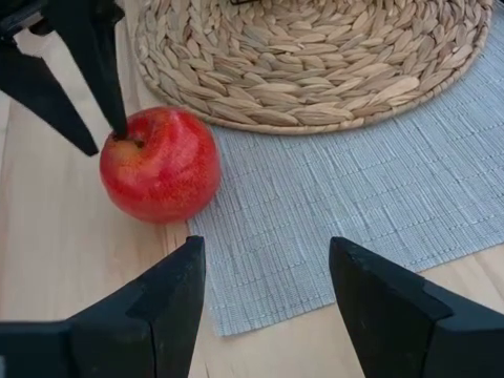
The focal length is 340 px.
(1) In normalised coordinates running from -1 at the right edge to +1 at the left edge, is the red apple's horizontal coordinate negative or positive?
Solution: Positive.
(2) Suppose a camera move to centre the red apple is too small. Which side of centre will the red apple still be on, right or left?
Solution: Left.
